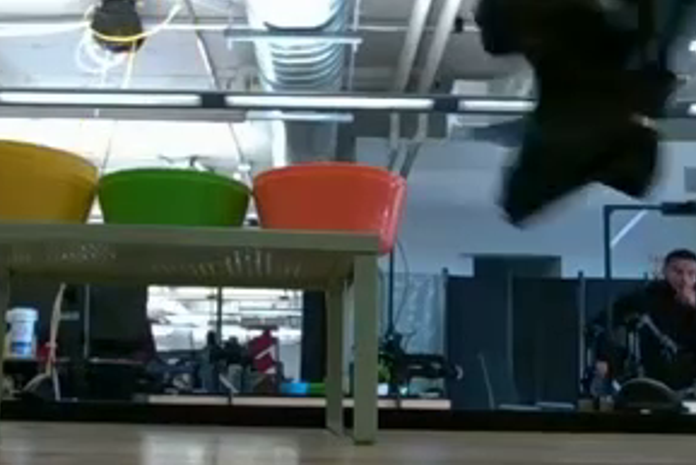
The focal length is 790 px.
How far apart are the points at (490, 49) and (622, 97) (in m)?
0.112
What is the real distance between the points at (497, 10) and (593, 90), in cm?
7.8
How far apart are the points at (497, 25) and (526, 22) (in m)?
0.016
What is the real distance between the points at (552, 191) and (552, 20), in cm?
9.2
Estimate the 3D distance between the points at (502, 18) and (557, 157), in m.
0.098
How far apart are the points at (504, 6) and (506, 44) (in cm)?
3.2
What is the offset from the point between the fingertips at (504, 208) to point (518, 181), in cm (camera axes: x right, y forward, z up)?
0.4, -1.3, 1.1
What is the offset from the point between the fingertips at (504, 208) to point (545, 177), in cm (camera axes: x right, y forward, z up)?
1.6, -1.5, 1.3
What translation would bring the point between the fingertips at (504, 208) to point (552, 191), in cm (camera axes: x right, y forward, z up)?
2.5, 0.3, 0.9
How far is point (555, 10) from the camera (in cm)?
39.7
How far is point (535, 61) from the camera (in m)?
0.370
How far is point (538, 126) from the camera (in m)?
0.371
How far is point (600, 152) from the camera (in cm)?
39.1
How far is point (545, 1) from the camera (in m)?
0.392
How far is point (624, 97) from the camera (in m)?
0.349
